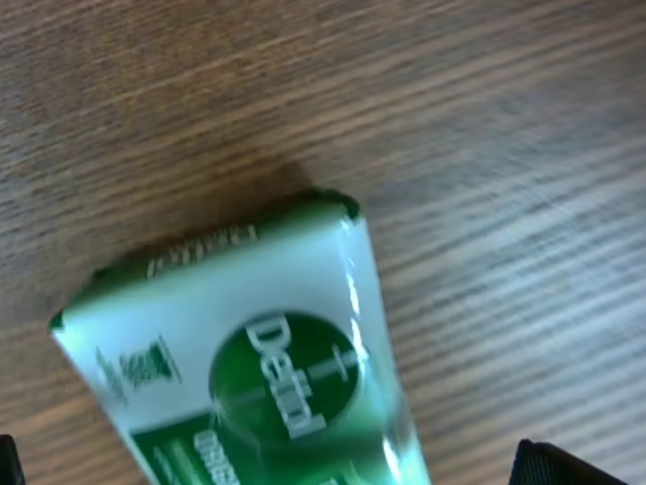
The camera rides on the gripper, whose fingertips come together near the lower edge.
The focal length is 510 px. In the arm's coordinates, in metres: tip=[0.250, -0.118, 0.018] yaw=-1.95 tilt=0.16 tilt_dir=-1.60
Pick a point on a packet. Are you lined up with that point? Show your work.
Packet: pixel (223, 337)
Going straight down, the gripper lands at: (275, 448)
Error right in the picture ≈ -0.009 m
Error up in the picture ≈ 0.023 m
Picture right, in the arm's axes = (cos(yaw), sin(yaw)) = (cos(-1.95), sin(-1.95)) = (-0.370, -0.929)
Picture up, in the arm's axes = (-sin(yaw), cos(yaw)) = (0.929, -0.370)
Move = error right × picture right + error up × picture up = -0.009 × (-0.370, -0.929) + 0.023 × (0.929, -0.370) = (0.025, 0.000) m
Target = tip + move = (0.250, -0.118) + (0.025, 0.000) = (0.275, -0.118) m
Length of the move = √(0.025² + 0.000²) = 0.025 m
Lined up (within 0.02 m)? 0.025 ≥ 0.02, so no
